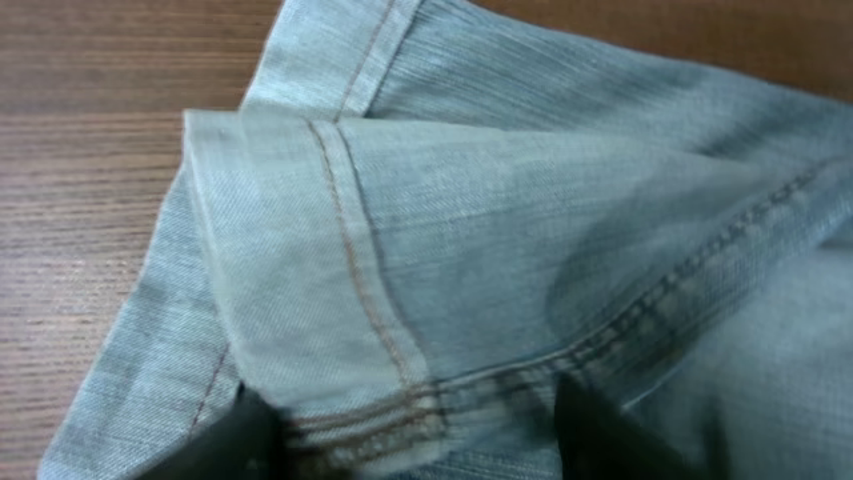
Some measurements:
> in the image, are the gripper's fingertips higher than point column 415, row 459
Yes.
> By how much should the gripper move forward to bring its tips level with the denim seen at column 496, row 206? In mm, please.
36 millimeters forward.
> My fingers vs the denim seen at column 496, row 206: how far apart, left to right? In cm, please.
Something like 1.9 centimeters right.
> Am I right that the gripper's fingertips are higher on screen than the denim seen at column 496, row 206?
No.
